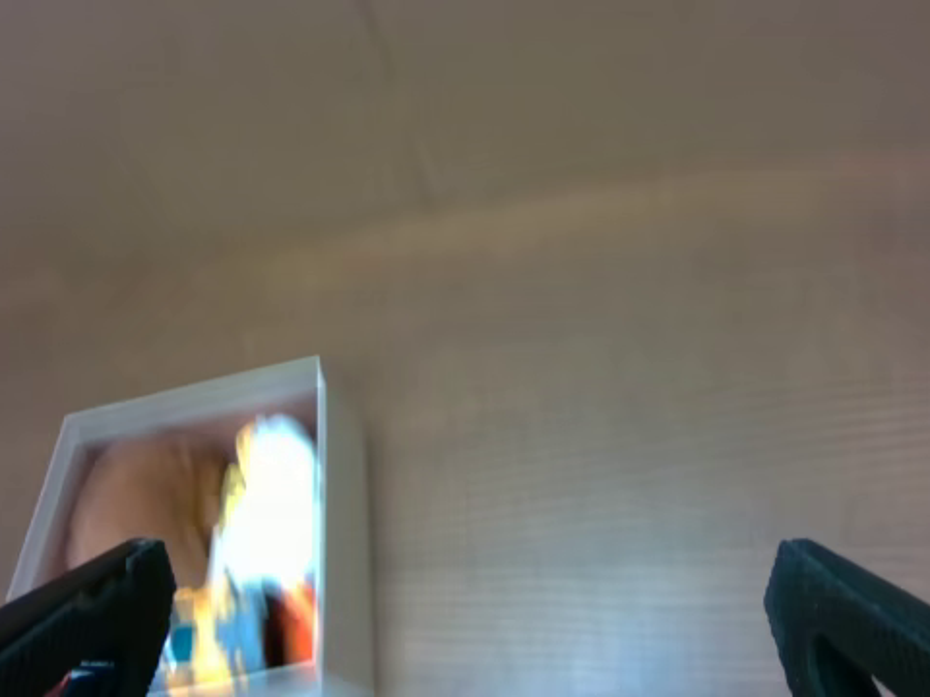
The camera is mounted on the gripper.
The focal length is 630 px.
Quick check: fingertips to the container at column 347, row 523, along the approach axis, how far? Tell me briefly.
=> The container at column 347, row 523: 9.4 inches.
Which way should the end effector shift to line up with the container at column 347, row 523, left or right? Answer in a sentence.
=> That's left.
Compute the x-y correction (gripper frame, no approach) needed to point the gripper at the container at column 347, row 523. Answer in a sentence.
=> Go 2.9 inches to the left and 7.6 inches down.
